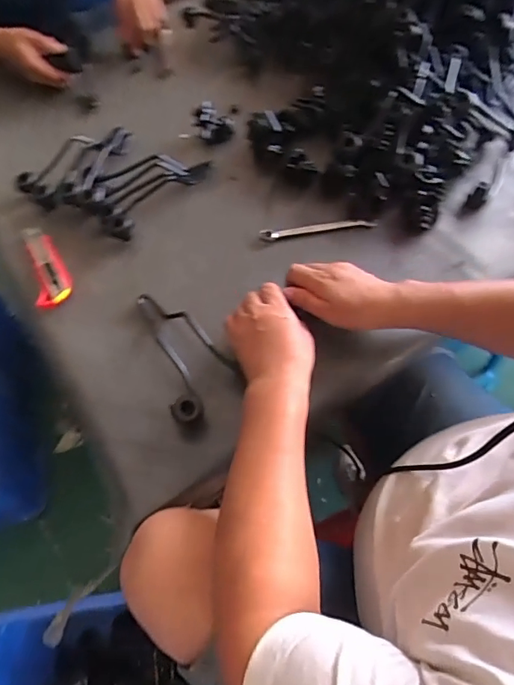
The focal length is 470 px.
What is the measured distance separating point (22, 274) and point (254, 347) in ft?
1.259

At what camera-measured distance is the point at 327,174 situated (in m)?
0.734

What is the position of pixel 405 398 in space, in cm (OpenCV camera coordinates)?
(20.5, 7.7, 64.5)

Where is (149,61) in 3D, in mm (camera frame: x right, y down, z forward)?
(-217, -568, 947)

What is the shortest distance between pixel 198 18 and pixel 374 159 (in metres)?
0.551

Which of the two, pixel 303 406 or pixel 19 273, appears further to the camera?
pixel 19 273

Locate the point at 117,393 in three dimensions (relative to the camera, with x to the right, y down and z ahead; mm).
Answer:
(-183, 67, 616)

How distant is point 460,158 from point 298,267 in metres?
0.356

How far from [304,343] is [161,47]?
2.512ft

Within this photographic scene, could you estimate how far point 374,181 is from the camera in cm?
68.8

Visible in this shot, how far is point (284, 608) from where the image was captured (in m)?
0.326

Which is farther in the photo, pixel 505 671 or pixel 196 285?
pixel 196 285

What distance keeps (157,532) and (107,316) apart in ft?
1.048

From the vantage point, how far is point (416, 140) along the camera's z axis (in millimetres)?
745

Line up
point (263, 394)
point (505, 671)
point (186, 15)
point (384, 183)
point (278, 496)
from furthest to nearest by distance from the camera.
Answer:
point (186, 15)
point (384, 183)
point (263, 394)
point (278, 496)
point (505, 671)

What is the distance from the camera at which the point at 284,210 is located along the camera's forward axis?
72.3 centimetres

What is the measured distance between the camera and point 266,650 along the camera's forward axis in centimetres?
29.5

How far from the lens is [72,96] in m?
0.855

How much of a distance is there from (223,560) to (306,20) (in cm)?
100.7

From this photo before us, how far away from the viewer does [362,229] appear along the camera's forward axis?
700 millimetres

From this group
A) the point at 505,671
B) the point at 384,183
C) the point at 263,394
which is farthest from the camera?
the point at 384,183

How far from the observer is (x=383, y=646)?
0.274 meters

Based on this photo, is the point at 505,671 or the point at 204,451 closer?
the point at 505,671
